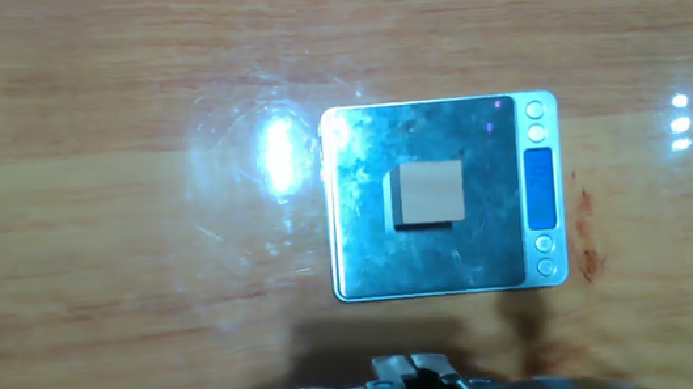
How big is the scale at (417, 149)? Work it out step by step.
Physical size: about 12.7 cm
Opposite edges: (328, 205), (560, 187)
Size in the image = sqrt((560 - 328)^2 + (205 - 187)^2) = 233 px
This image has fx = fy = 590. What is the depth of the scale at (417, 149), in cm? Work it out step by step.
Distance from the camera = focal length * physical size / size in the image = 590 * 12.7 / 233 = 32.2 cm
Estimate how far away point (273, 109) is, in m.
0.331
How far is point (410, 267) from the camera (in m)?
0.318
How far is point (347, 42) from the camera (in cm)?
33.2
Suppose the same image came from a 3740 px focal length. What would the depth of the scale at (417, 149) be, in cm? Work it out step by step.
Distance from the camera = focal length * physical size / size in the image = 3740 * 12.7 / 233 = 203.9 cm
